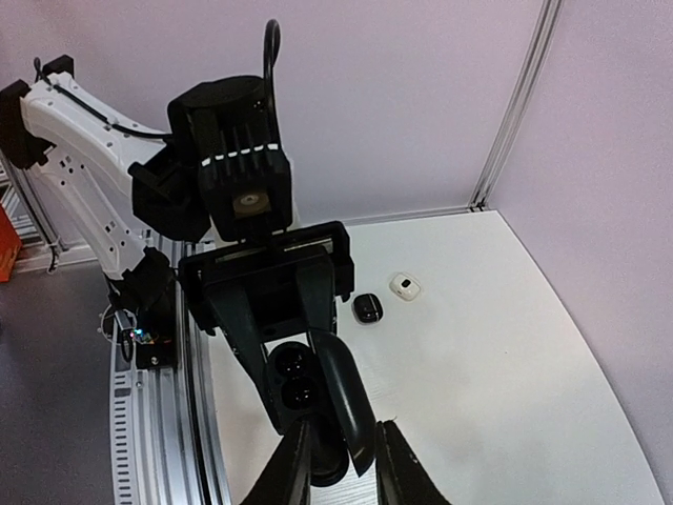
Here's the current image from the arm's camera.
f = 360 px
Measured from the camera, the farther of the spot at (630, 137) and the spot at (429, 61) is the spot at (429, 61).
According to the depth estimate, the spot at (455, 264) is 28.0 inches from the camera.
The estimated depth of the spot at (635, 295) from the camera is 19.0 inches.
